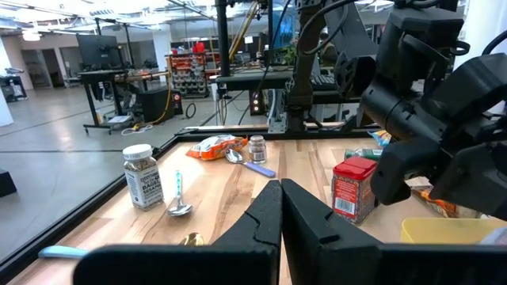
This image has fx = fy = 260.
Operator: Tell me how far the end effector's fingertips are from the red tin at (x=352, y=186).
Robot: 27.7 cm.
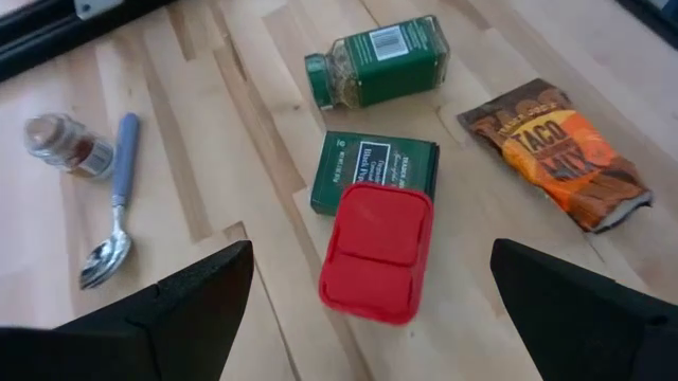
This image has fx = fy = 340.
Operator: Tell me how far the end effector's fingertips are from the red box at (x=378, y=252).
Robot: 5.3 cm.
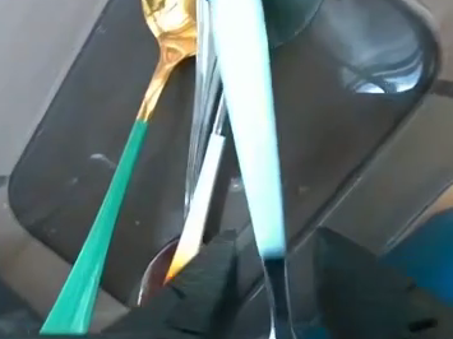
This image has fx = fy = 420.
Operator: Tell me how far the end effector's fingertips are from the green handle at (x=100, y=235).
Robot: 7.0 cm.
